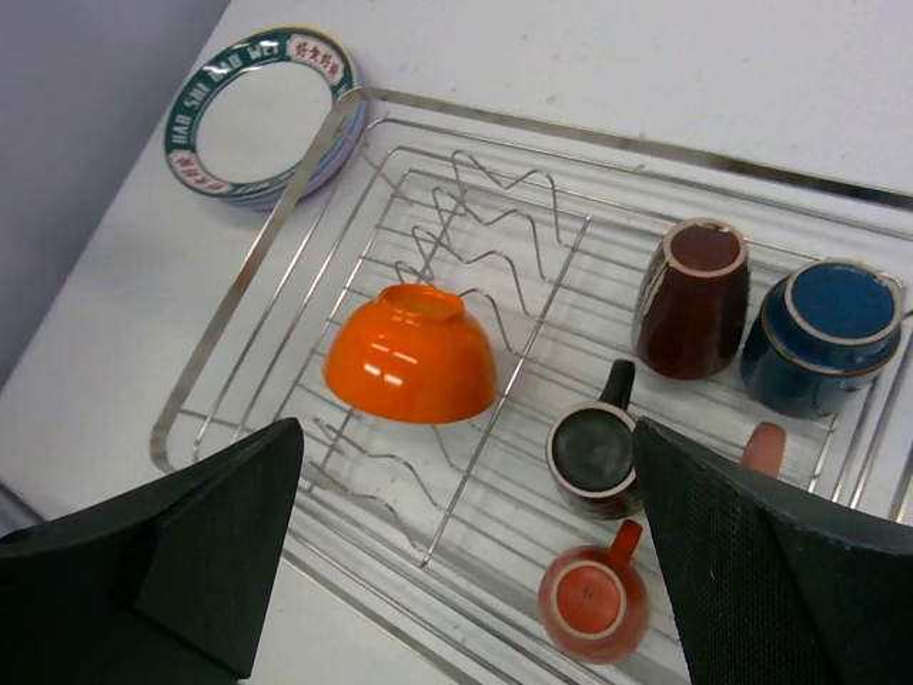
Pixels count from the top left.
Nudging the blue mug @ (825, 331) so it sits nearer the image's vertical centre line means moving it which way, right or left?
left

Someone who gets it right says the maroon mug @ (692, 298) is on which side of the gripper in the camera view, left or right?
right

